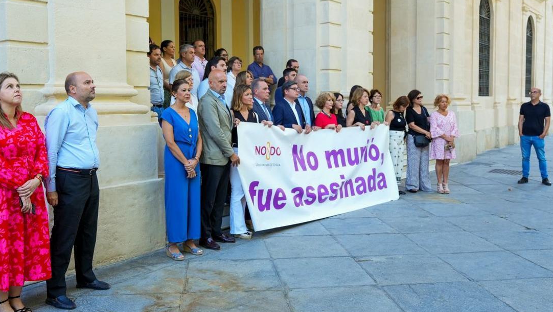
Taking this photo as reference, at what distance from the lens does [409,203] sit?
903 cm

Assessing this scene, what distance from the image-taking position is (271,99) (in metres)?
10.5

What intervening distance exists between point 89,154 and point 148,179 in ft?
4.90

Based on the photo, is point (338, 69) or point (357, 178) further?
point (338, 69)

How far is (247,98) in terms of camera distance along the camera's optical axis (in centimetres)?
694

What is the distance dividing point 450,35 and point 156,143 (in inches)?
427

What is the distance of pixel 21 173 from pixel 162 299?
1.50 meters

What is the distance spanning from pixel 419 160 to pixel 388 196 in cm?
119

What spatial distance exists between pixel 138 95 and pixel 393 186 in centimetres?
469

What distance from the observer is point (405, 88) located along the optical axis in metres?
15.0

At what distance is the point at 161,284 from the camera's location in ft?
16.8

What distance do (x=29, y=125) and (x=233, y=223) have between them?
3.07 metres

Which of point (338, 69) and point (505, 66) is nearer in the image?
point (338, 69)

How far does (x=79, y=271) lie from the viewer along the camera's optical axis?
16.4ft

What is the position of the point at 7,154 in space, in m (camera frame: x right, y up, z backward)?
(-1.98, 0.01, -4.19)

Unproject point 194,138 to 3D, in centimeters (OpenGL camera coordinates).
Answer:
(-87, 19, -606)

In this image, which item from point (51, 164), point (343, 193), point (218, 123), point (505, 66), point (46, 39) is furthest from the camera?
point (505, 66)

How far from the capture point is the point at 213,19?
15.5 m

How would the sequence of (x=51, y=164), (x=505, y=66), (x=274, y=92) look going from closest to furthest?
(x=51, y=164), (x=274, y=92), (x=505, y=66)

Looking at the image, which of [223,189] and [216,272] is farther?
[223,189]

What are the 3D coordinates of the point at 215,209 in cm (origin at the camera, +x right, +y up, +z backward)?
(-71, -62, -669)

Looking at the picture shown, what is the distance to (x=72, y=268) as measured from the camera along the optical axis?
545 cm

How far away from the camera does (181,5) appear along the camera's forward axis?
14579 millimetres
